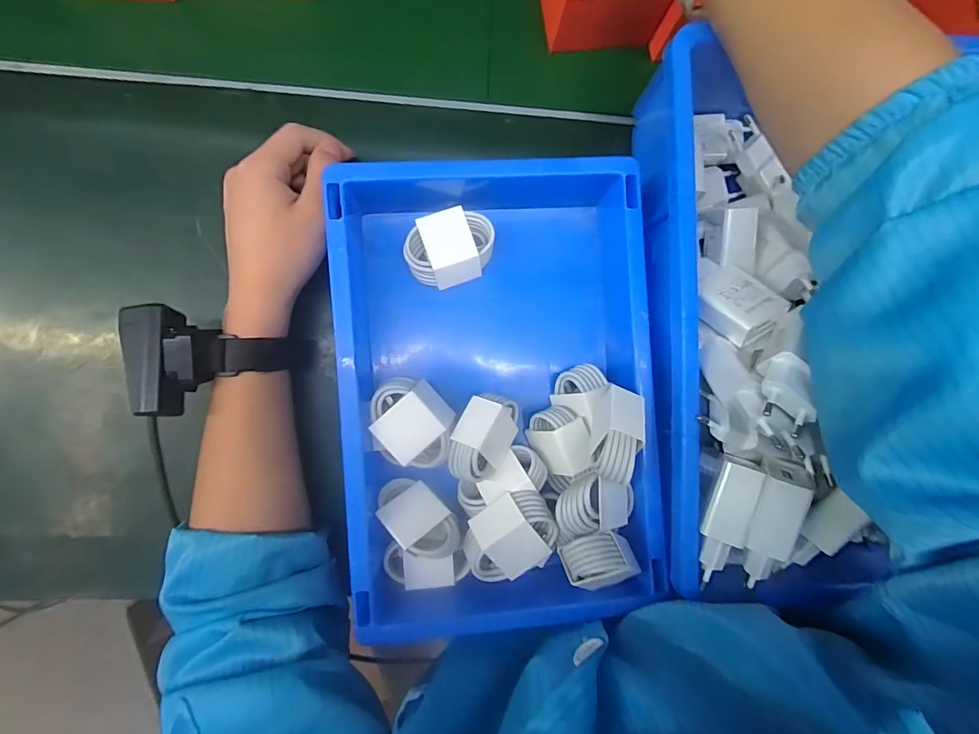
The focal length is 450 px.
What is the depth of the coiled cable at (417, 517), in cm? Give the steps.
Edge pixels: (389, 482), (453, 551)
Physical span ≈ 6.6 cm
Apparent span = sqrt((453 - 389)^2 + (551 - 482)^2) = 94 px
Distance = focal length * physical span / apparent span = 450 * 6.6 / 94 = 31.6 cm
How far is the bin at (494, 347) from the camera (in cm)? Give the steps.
Edge pixels: (479, 161), (512, 628)
Physical span ≈ 33.0 cm
Apparent span = sqrt((512 - 479)^2 + (628 - 161)^2) = 468 px
Distance = focal length * physical span / apparent span = 450 * 33.0 / 468 = 31.7 cm
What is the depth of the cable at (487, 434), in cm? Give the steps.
Edge pixels: (480, 396), (480, 480)
Physical span ≈ 6.1 cm
Apparent span = 480 - 396 = 84 px
Distance = focal length * physical span / apparent span = 450 * 6.1 / 84 = 32.7 cm
